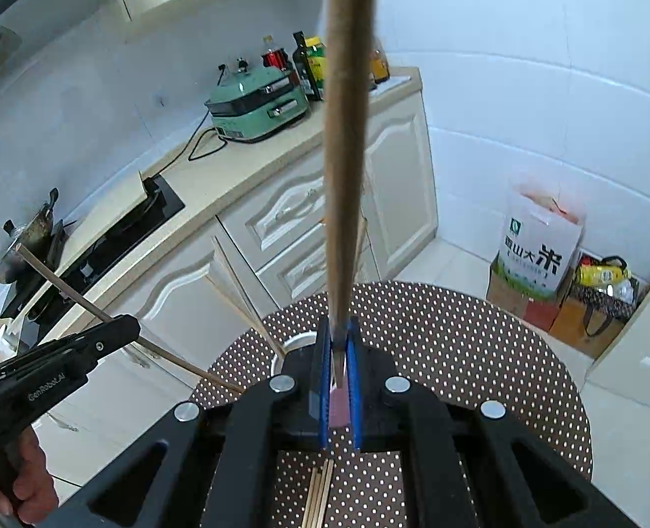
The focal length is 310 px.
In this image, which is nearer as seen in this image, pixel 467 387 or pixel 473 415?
pixel 473 415

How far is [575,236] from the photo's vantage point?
24.53 inches

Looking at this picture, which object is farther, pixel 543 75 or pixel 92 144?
pixel 92 144

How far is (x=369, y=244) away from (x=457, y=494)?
1.071 m

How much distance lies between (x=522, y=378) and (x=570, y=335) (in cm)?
79.9

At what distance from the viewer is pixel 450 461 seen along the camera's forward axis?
0.166 ft

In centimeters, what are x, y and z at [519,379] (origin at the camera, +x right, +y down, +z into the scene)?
(23.1, 14.3, 29.6)

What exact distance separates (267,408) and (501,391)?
1.108 feet

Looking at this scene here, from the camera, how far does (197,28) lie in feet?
2.702

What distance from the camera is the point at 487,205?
3.357 feet

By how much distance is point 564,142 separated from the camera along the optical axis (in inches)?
24.40

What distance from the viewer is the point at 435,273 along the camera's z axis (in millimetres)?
1278

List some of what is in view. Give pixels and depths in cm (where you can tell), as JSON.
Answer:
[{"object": "cup", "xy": [295, 345]}, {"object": "rice bag", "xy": [535, 248], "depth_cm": 76.5}]

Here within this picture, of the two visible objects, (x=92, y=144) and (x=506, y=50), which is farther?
(x=92, y=144)

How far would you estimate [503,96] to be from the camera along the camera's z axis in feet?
2.259

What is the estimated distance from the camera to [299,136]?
772 mm

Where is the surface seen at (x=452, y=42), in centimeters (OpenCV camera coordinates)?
(37.8, -66.4, 68.3)

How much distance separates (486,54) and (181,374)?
1305 millimetres
